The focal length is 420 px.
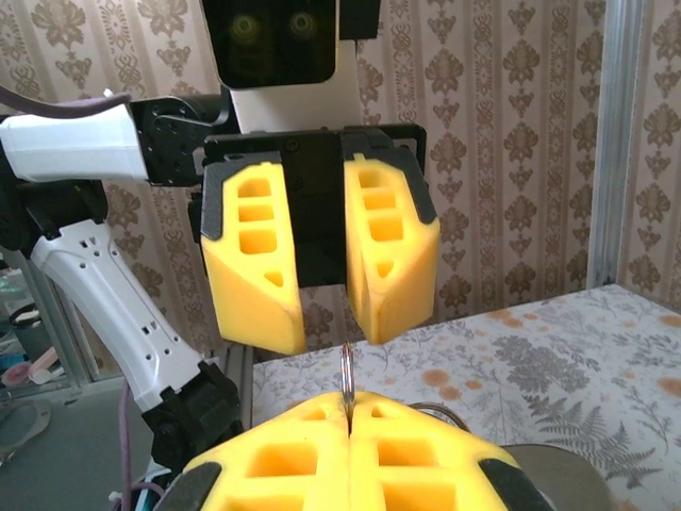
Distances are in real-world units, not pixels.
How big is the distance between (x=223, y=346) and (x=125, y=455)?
1.314 feet

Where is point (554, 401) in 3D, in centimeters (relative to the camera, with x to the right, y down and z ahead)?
(27.3, 19.0, 53.3)

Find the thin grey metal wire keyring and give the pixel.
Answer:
[348,375]

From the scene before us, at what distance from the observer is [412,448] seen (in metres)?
0.071

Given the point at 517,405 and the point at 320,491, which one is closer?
the point at 320,491

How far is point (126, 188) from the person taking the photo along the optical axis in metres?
0.658

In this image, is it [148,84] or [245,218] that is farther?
[148,84]

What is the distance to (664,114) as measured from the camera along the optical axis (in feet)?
2.254

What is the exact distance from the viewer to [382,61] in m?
0.668

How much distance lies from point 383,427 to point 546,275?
2.915 feet

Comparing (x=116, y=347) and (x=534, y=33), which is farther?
(x=534, y=33)

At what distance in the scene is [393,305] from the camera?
4.32 inches

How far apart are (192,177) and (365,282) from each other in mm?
189

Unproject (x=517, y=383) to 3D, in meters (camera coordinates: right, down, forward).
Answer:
(0.242, 0.179, 0.575)

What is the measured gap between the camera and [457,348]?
0.674 m

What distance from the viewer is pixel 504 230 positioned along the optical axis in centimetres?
80.8

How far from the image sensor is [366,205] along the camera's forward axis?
13.4 centimetres

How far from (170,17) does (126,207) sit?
295 mm
